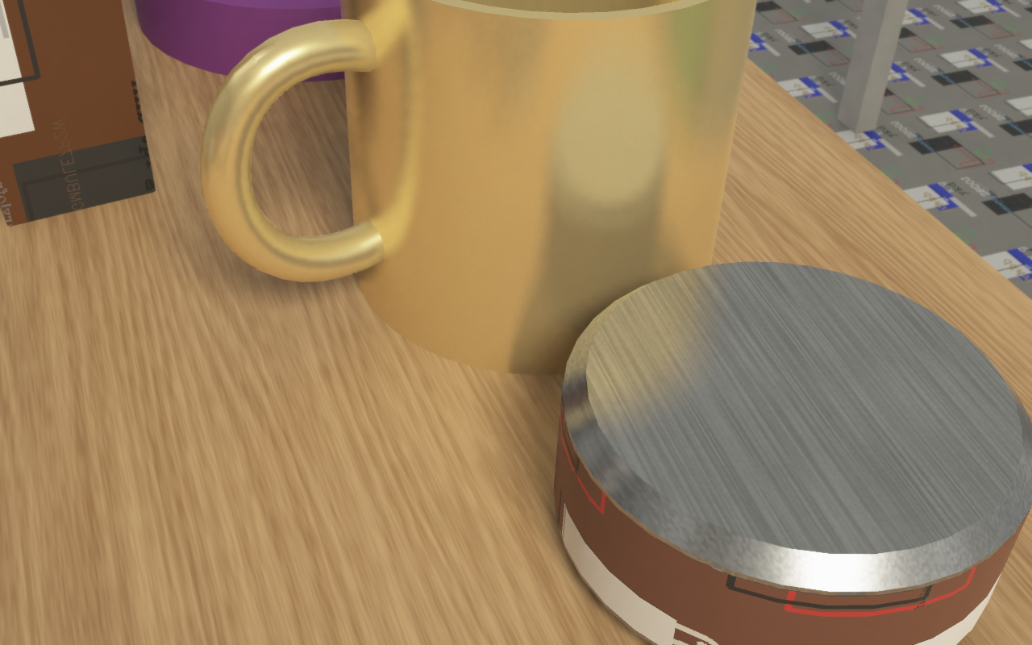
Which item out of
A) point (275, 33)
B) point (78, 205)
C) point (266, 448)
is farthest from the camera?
point (275, 33)

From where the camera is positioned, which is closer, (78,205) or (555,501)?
(555,501)

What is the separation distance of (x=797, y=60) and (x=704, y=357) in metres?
1.965

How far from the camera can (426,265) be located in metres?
0.257

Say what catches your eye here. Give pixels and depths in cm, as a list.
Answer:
- can (788, 462): 19.9 cm

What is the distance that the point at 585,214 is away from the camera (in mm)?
241

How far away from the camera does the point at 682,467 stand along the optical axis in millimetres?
198

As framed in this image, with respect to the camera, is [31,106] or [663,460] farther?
[31,106]

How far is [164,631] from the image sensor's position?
210 mm

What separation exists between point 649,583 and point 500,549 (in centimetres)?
3.8

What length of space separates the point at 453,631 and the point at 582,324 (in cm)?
7.6

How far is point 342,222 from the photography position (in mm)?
311

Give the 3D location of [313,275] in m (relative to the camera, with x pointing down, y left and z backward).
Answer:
(-0.010, 0.044, -0.258)

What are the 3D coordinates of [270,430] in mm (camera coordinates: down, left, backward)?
(23, 52, -250)

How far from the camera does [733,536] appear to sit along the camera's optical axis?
187 millimetres

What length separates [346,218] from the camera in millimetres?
312

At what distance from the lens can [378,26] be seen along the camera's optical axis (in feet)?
0.757

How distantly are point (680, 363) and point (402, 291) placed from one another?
75 millimetres
